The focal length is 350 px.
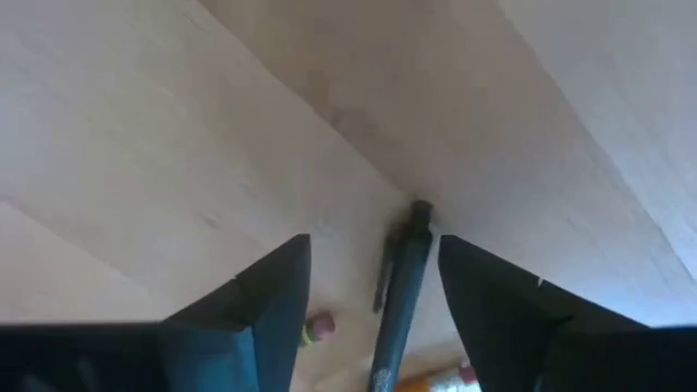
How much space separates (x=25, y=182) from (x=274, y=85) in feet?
0.28

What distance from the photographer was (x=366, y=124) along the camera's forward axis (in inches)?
3.64

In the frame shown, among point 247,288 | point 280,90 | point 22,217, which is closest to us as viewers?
point 247,288

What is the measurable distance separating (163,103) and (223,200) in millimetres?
31

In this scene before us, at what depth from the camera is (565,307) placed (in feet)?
0.21

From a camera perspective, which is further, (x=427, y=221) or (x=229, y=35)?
(x=427, y=221)

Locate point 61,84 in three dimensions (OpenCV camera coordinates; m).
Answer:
(-0.075, -0.029, 0.091)

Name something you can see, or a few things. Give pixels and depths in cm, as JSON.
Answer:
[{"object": "pen", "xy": [402, 294], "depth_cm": 11.2}]

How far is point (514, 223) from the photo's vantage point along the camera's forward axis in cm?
10.5

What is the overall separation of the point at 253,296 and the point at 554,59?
85 millimetres

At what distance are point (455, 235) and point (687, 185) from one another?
0.207 feet

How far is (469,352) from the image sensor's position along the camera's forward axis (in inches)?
3.47

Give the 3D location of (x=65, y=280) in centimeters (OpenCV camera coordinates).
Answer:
(-10.2, 3.1, 12.7)

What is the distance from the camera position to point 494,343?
0.08m

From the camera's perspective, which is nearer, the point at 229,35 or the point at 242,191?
the point at 229,35

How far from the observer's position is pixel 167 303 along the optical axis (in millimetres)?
129

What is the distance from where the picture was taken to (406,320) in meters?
0.12

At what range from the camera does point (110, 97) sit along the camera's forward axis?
0.09 meters
